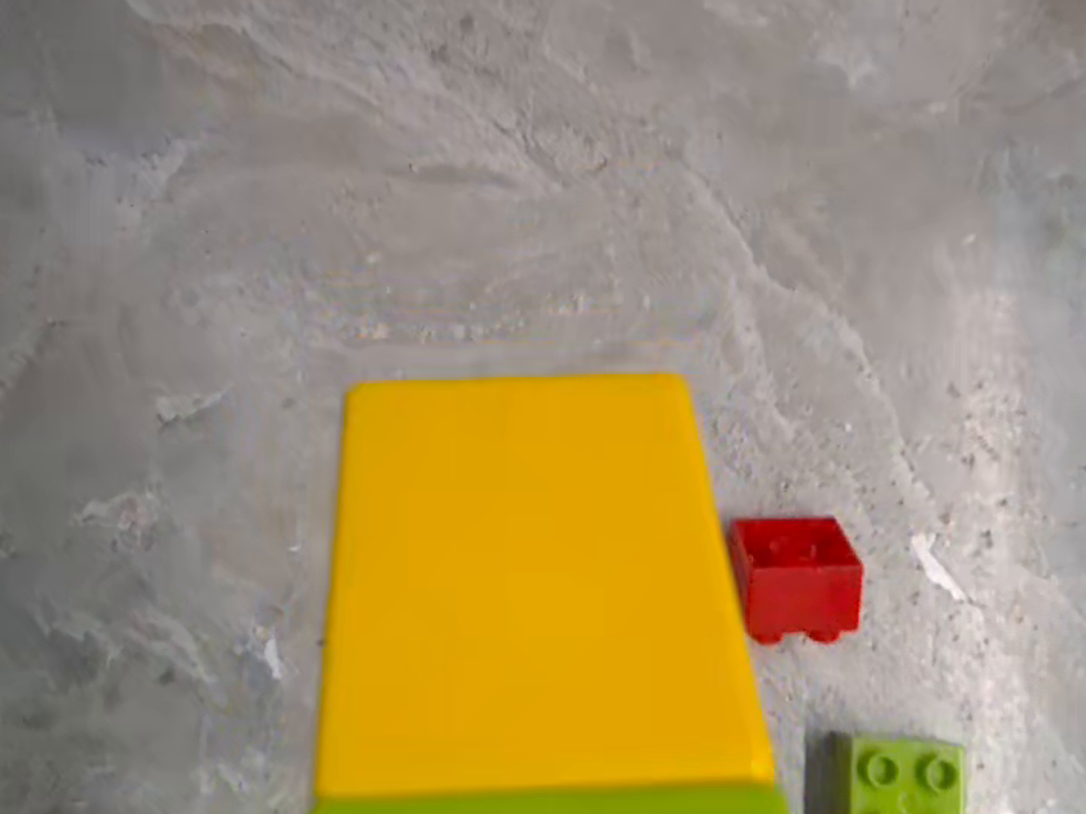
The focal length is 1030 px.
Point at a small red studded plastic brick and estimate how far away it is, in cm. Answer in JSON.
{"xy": [793, 559], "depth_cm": 29.1}
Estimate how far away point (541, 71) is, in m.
0.342
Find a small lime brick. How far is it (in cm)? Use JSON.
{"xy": [906, 776], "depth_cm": 28.9}
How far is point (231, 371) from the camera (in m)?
0.330
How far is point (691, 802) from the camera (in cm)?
6.8
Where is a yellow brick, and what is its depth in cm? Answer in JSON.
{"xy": [539, 642], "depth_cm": 7.6}
